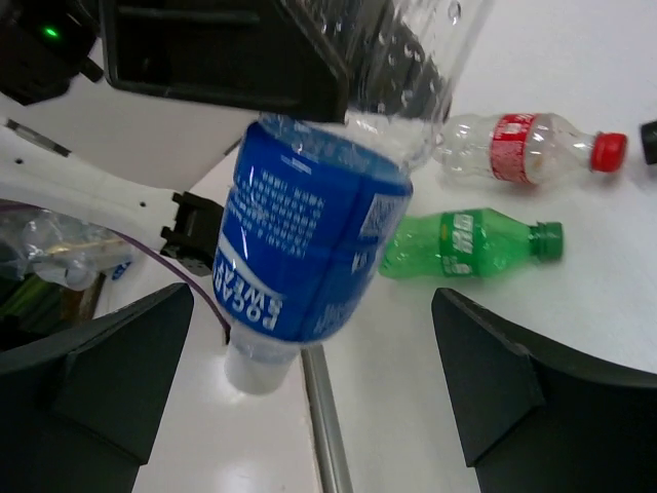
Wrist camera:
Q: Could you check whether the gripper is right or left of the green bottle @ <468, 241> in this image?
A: left
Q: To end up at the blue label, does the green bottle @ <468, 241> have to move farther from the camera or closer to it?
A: closer
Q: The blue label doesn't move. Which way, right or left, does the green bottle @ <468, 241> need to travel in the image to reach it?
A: left
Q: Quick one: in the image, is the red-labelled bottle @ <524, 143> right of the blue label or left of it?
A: right
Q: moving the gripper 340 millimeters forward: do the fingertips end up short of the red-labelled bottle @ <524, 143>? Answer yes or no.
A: no
